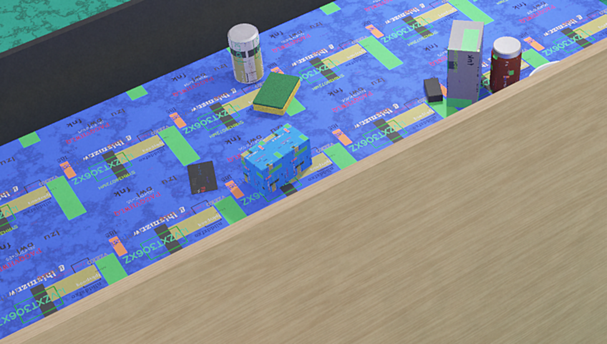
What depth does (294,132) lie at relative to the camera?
6.648 ft

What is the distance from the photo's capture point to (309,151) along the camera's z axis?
2035mm

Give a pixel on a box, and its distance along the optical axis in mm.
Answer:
(276, 159), 1977 mm

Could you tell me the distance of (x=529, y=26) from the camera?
2324mm

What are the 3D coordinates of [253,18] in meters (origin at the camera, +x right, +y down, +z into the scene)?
(-0.126, -0.383, 2.545)

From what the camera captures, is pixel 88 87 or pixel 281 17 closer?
pixel 88 87

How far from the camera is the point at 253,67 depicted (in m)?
2.227

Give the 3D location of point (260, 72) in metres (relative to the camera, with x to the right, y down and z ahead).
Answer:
(-0.096, -0.220, 2.250)

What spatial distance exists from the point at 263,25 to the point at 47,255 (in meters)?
0.908

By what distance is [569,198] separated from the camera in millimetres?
1776

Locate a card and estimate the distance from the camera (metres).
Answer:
(202,177), 2.063 metres

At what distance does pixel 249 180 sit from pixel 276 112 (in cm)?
21.1

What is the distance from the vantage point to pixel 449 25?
2.351 metres

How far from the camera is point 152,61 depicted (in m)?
2.457

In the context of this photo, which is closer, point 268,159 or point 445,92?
point 268,159

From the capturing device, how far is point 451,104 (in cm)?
214.7

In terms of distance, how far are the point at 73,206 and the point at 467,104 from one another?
0.837 m

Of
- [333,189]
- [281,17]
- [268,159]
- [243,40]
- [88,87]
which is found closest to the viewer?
[333,189]

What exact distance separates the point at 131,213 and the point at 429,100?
0.667 m
